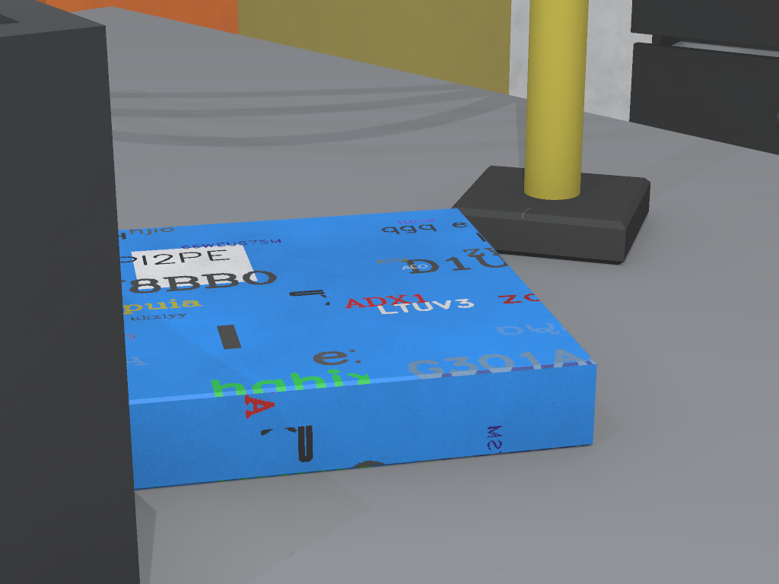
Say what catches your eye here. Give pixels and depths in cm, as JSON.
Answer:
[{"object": "box", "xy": [338, 349], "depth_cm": 38.3}]

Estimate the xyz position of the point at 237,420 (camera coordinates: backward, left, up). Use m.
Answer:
(-0.361, 0.035, -0.030)

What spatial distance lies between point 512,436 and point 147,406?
0.290ft

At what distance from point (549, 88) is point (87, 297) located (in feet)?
0.904

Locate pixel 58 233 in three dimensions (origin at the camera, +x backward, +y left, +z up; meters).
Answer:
(-0.267, 0.057, 0.010)

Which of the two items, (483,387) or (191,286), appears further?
(191,286)

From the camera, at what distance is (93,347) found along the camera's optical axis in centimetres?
27.7

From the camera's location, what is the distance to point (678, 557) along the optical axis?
33.3cm

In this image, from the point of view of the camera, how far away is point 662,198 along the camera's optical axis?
1.920 ft

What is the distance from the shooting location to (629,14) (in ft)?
11.761

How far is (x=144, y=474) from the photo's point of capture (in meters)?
0.360

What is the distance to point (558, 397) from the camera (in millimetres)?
377

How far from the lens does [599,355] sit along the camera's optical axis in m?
0.439

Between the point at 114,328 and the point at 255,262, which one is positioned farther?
the point at 255,262

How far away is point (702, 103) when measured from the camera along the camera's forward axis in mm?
2030

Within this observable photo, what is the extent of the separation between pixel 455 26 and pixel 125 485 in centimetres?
189.8

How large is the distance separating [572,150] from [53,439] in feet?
0.941

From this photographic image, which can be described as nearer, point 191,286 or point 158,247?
point 191,286
